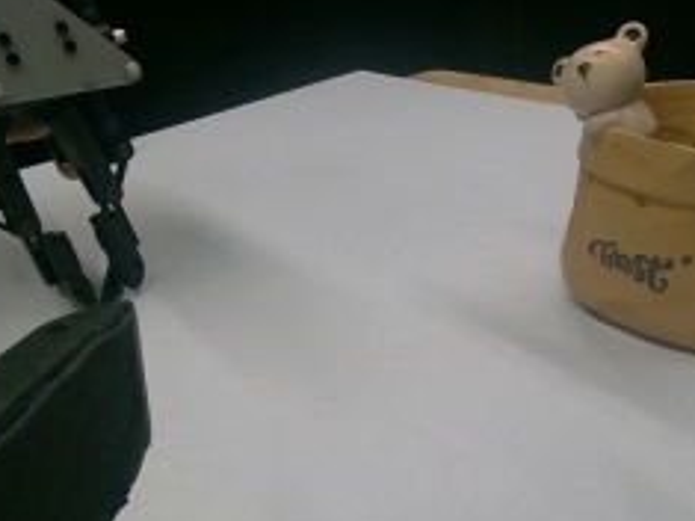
<question>Which one is closer up, the spot at pixel 264,190 or the spot at pixel 270,513? Tell me briefly.</question>
<answer>The spot at pixel 270,513, it seems.</answer>
<question>What distance separates the spot at pixel 456,143 from the camera? Tell me briefly.</question>
<answer>Approximately 46.1 centimeters.</answer>
<question>Tell me how far it is between the spot at pixel 412,1 and the spot at pixel 264,190. Tell me briefly.</question>
<answer>They're about 115.6 centimeters apart.</answer>
<question>From the camera's point of view, is the spot at pixel 181,401 or the spot at pixel 409,182 farther away? Tell me briefly.</question>
<answer>It would be the spot at pixel 409,182.</answer>
<question>Along the viewing direction, how far away is the spot at pixel 412,1? Tell me briefly.</question>
<answer>Estimated at 144.4 centimeters.</answer>
<question>is the spot at pixel 110,63 closer than 60 centimeters to the camera</question>
<answer>Yes.</answer>
